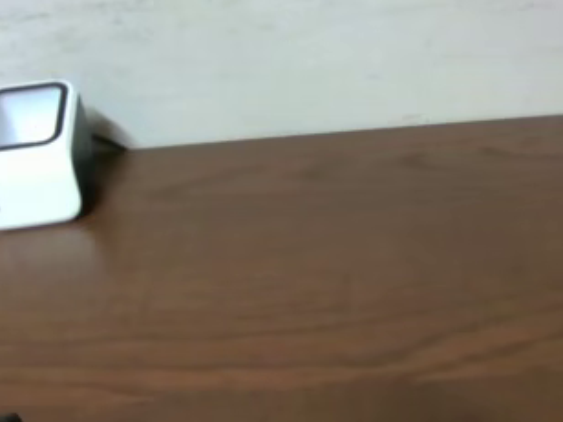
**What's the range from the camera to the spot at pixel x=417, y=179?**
approx. 48.8 cm

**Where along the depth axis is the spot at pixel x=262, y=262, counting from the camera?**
approx. 41.9 cm

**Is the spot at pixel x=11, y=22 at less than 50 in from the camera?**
yes

